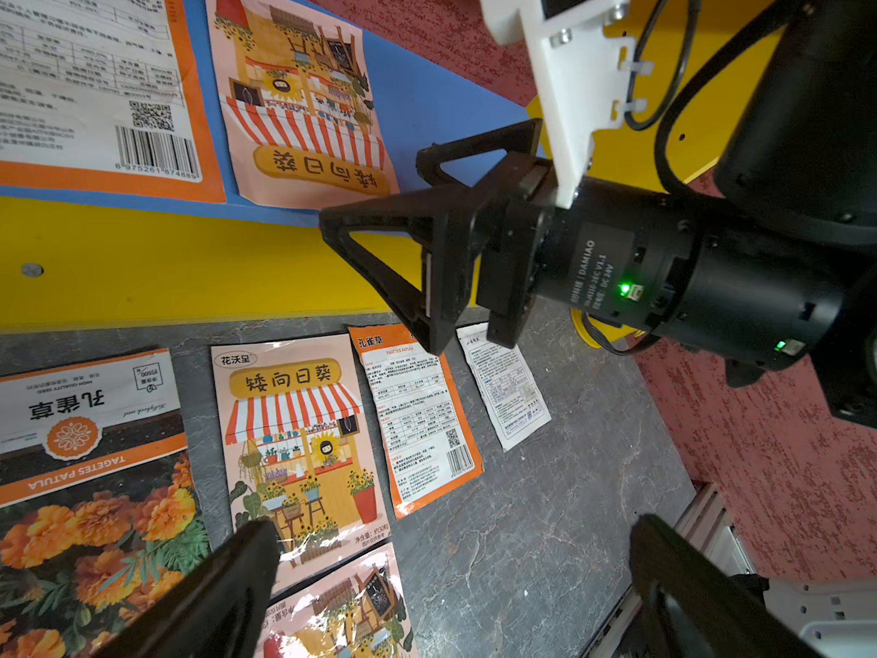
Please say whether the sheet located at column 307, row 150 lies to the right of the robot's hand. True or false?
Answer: false
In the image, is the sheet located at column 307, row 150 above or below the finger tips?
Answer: above
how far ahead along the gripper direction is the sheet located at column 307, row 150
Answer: 19.4 cm
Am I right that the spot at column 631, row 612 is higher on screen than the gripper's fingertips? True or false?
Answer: false
